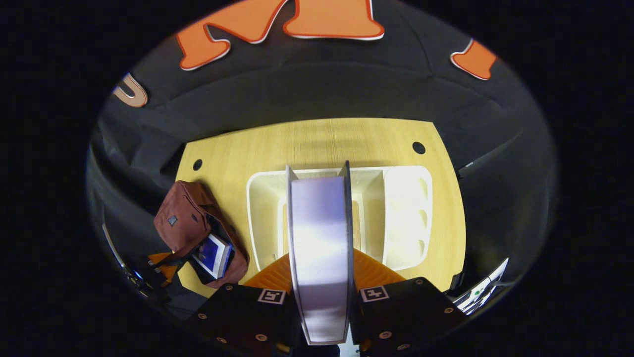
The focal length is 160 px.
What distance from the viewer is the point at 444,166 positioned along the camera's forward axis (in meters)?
0.417

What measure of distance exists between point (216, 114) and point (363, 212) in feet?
1.705

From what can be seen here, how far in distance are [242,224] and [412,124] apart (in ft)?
2.292

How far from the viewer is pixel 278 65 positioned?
0.210m

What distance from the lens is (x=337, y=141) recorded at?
0.486 meters

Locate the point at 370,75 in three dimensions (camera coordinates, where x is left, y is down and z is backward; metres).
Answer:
(-0.105, -0.245, -0.237)

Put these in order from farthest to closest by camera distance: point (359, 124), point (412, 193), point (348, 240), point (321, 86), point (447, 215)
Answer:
point (359, 124), point (447, 215), point (321, 86), point (412, 193), point (348, 240)

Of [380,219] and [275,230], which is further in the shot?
[275,230]

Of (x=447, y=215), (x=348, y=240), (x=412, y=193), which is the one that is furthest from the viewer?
(x=447, y=215)

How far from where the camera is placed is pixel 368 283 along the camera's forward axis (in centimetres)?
7.8

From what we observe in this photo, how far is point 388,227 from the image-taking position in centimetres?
23.4

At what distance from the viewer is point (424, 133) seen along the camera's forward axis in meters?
0.461

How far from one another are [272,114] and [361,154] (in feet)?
0.993

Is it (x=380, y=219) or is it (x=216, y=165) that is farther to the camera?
(x=216, y=165)

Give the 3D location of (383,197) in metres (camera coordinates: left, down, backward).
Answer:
(-0.109, 0.028, -0.252)

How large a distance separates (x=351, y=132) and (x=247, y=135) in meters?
0.372

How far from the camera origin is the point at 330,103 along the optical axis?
37.5cm

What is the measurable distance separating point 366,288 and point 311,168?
41.5cm

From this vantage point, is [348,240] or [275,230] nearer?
[348,240]

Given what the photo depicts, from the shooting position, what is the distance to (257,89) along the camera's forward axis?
0.919ft

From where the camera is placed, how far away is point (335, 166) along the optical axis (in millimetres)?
461

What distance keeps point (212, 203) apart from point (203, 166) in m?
0.202

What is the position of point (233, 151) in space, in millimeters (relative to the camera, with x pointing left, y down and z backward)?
(309, -129, -510)
